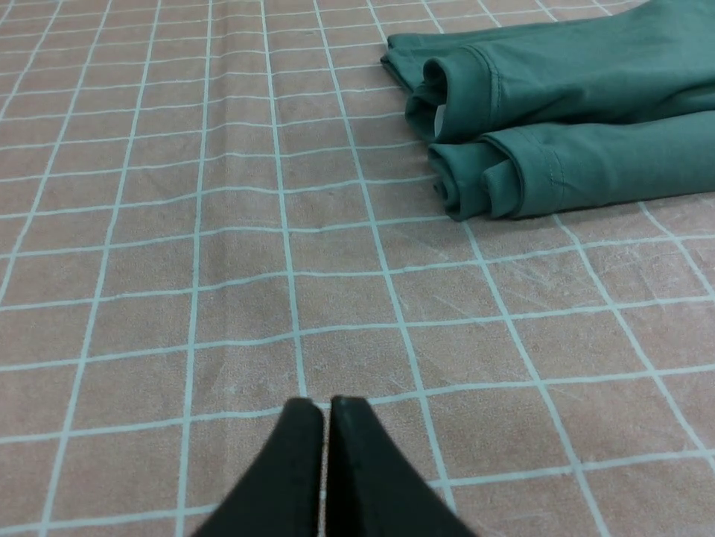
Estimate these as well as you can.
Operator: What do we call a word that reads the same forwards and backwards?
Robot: It is called a palindrome.
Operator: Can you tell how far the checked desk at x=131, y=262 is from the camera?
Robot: I'd say 34.0 centimetres.
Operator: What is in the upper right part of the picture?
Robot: Folded dark green fabric
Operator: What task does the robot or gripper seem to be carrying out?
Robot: It seems to be handling or folding a piece of clothing or fabric.
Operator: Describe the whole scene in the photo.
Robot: A dark green piece of fabric lies folded on a brownish surface marked with a grid of pale lines. The dark tips of a gripper reach in from the bottom edge, and nothing is held between them.
